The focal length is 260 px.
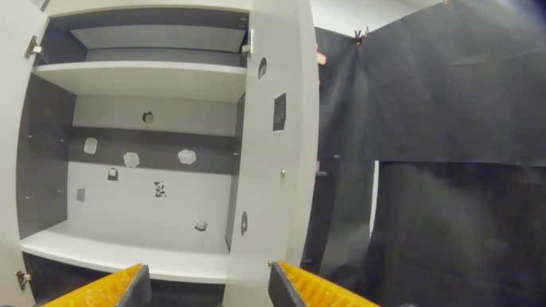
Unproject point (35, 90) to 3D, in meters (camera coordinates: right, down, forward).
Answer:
(-0.502, -0.177, 0.360)

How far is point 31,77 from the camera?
33.9 centimetres

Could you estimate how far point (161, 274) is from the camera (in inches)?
16.01

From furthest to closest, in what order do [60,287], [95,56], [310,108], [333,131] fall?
[333,131] > [95,56] > [60,287] > [310,108]

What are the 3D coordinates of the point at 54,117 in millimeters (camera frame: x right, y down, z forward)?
(-531, -117, 457)

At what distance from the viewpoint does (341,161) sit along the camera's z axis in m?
1.10

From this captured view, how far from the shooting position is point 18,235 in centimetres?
30.1

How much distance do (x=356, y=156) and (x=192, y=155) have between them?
762mm

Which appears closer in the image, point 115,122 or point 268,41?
point 268,41

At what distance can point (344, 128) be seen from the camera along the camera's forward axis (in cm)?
111.2

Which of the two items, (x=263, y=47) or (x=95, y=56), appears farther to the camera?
(x=95, y=56)

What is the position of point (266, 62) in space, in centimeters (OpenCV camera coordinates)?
(-0.3, -13.9, 32.7)

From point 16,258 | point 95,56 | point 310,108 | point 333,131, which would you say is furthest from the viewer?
point 333,131

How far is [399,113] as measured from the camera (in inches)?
37.88

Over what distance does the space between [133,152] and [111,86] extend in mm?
212

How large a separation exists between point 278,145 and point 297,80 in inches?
2.92

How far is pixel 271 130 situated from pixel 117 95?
54.6cm

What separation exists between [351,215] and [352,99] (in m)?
0.59

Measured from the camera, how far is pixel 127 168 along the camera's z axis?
23.63 inches

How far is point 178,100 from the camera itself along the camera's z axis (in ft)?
2.12

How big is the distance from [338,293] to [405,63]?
3.718ft

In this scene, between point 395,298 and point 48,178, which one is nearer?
point 48,178

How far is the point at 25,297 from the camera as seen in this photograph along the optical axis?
267 mm
